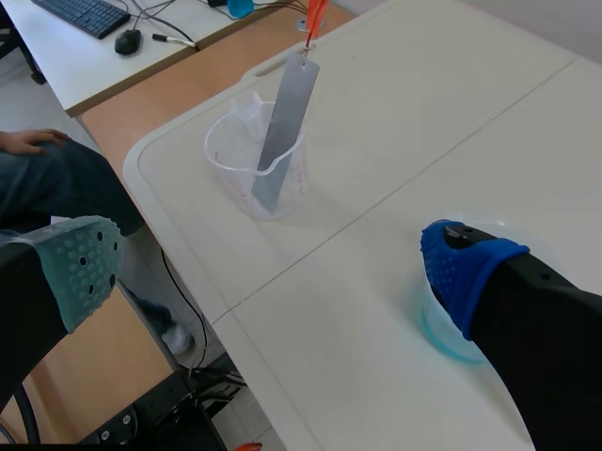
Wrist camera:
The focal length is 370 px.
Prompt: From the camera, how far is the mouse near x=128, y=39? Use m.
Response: 0.922 metres

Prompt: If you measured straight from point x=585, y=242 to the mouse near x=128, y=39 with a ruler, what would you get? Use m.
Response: 1.040 metres

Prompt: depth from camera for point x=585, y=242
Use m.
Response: 0.330 metres

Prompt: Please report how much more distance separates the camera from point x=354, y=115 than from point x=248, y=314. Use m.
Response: 0.113 metres

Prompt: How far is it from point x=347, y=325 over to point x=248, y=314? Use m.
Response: 0.089 metres

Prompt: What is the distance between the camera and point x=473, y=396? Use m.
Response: 0.279 metres

